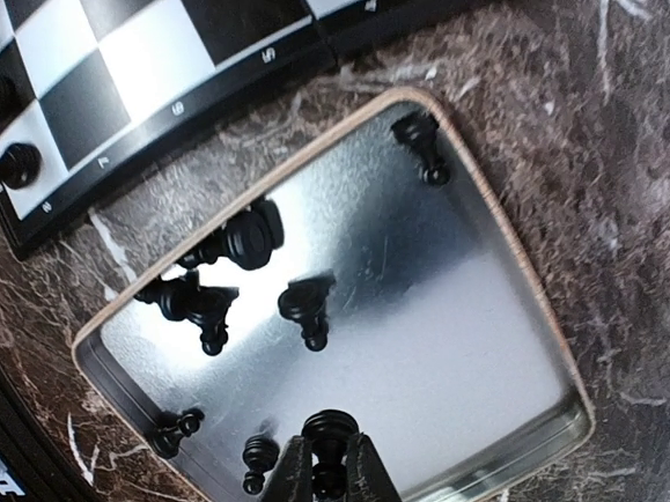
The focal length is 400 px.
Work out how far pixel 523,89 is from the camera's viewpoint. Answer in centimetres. about 11.9 cm
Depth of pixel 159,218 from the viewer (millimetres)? about 134 mm
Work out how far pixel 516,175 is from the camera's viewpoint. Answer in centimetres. about 12.7 cm
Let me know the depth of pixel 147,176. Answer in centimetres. about 13.0 cm
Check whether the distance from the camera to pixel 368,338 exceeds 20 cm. no
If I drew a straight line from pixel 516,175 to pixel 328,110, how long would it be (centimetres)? about 6.8 cm
